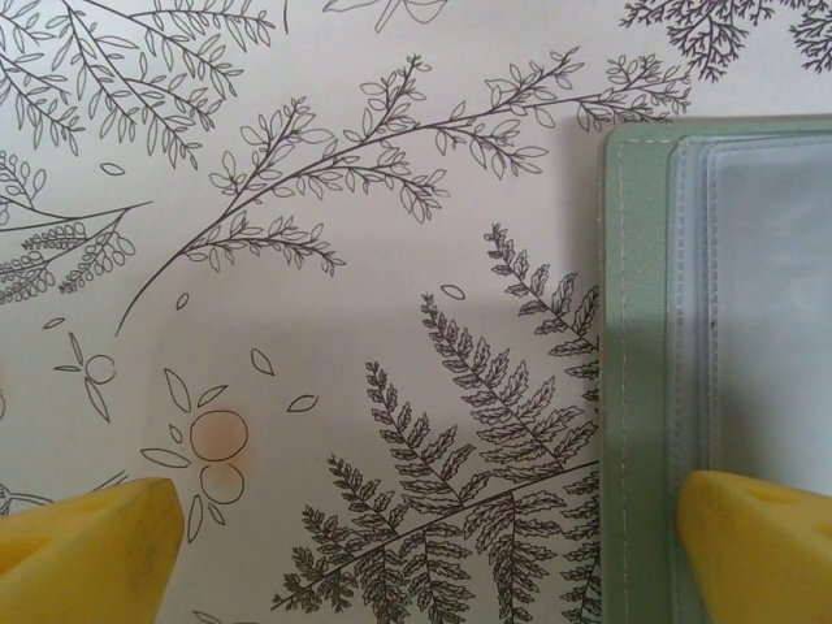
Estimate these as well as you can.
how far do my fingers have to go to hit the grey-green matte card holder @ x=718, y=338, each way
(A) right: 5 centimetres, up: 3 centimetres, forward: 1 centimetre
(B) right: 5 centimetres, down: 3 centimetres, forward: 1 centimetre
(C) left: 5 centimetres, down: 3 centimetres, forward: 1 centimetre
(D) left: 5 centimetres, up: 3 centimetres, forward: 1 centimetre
(A)
